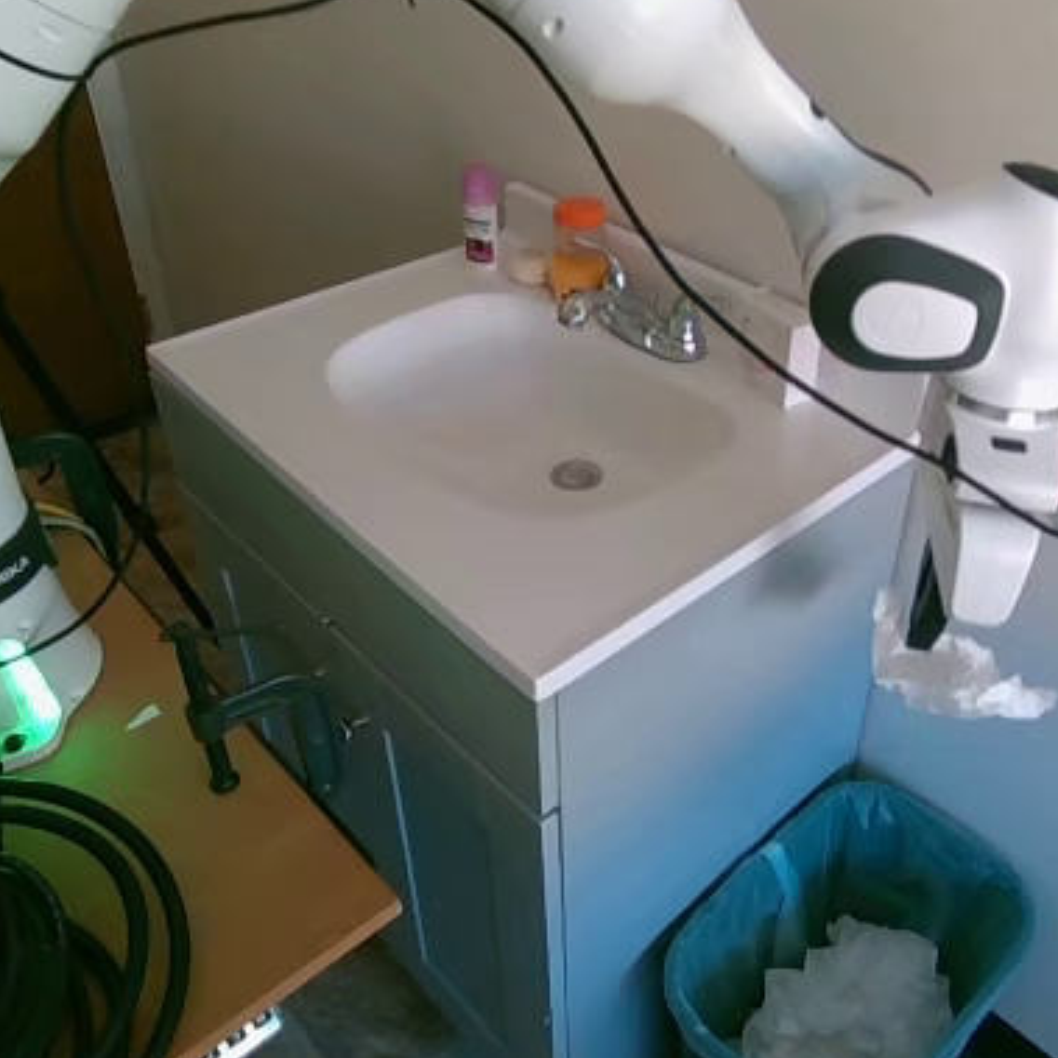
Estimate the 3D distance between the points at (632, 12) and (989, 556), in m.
0.364
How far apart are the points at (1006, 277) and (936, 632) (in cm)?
27.9
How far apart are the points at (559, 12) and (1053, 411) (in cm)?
36.9
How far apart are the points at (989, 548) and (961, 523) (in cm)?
2.2
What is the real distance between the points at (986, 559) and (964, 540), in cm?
1.8
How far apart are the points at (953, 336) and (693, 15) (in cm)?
22.5
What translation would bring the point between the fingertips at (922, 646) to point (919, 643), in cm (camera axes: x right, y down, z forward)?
-0.5, -0.4, -1.1
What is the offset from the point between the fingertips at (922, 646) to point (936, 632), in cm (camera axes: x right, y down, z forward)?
0.5, -1.4, -2.0
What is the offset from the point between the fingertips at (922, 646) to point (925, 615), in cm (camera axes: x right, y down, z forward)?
-0.5, -2.7, -2.9
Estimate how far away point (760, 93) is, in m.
0.669
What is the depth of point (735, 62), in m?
0.637
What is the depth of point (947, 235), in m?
0.617
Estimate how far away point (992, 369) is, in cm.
65.2
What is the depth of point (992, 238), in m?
0.616
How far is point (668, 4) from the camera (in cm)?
53.7
